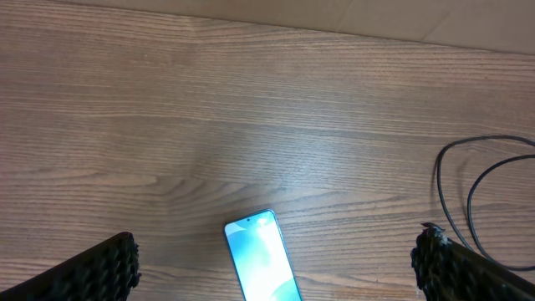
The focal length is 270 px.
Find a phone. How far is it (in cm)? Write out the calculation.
Location: (259, 253)
Opposite edges: (236, 269), (287, 253)
Size in pixels = sqrt((287 - 236)**2 + (269 - 253)**2) = 53 px
Physical size ~ 7.5 cm
Distance = focal length * physical size / size in pixels = 270 * 7.5 / 53 = 38.2 cm
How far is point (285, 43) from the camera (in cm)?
43.6
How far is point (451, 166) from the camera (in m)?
0.433
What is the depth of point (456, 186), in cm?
42.9
